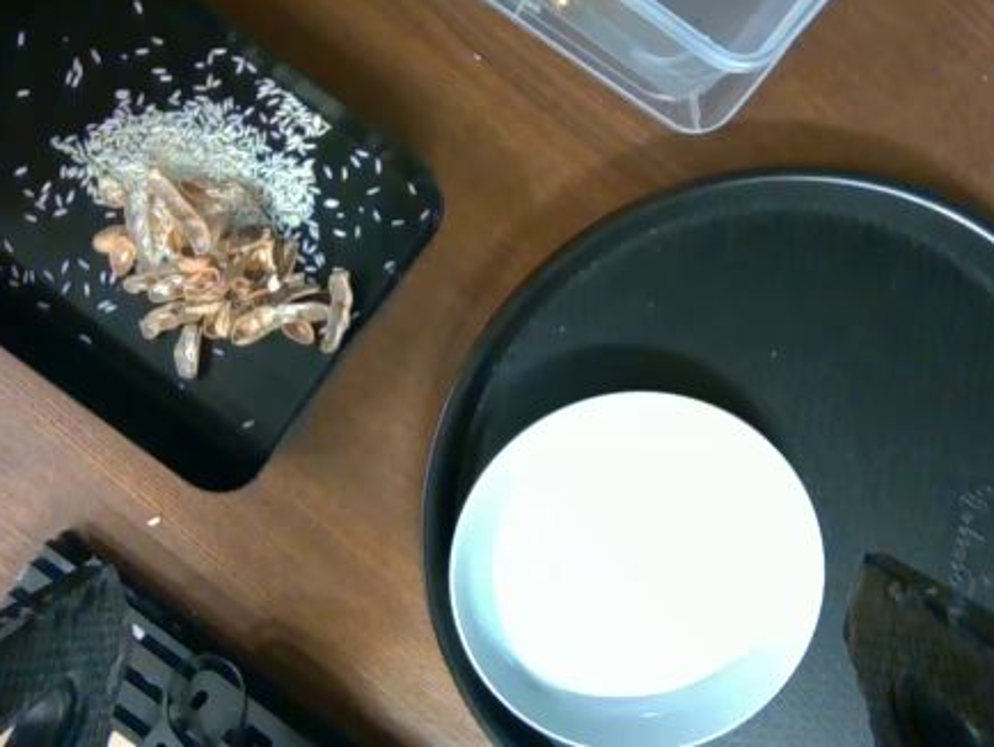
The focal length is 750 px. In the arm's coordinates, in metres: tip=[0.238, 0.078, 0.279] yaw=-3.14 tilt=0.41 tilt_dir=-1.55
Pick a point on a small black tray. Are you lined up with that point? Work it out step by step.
Small black tray: pixel (805, 299)
Spot straight below the gripper: (497, 376)
Gap right in the picture ≈ 0.157 m
Gap up in the picture ≈ 0.042 m
Picture right, in the arm's axes = (cos(yaw), sin(yaw)) = (cos(-3.14), sin(-3.14)) = (-1.000, -0.002)
Picture up, in the arm's axes = (-sin(yaw), cos(yaw)) = (0.002, -1.000)
Move = gap right * picture right + gap up * picture up = 0.157 * (-1.000, -0.002) + 0.042 * (0.002, -1.000) = (-0.157, -0.042) m
Target = tip + move = (0.238, 0.078) + (-0.157, -0.042) = (0.081, 0.036) m
Length of the move = sqrt((-0.157)^2 + (-0.042)^2) = 0.163 m
Lined up (within 0.02 m)? 0.163 >= 0.02, so no
